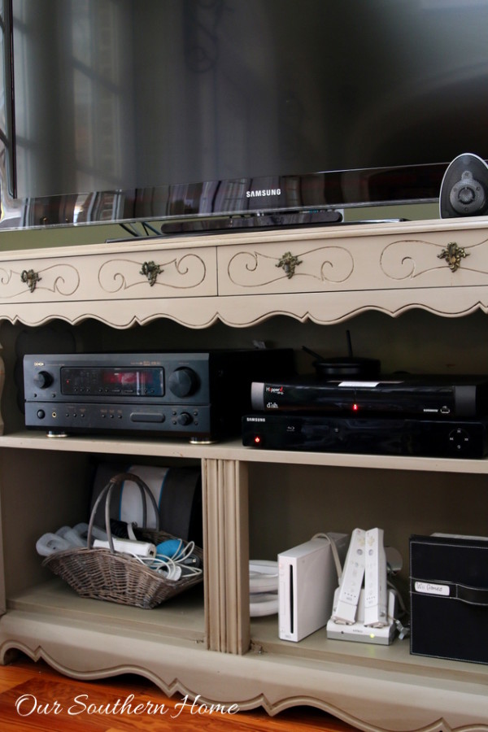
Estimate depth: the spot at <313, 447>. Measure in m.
1.78 m.
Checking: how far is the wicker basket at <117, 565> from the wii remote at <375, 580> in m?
0.44 m.
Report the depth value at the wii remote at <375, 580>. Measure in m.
1.85 m.
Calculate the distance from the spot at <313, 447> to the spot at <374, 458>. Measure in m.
0.10 m.
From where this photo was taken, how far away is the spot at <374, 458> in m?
1.73 m.
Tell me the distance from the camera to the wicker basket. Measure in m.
1.98 m.
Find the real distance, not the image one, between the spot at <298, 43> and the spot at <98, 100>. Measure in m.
0.39 m.
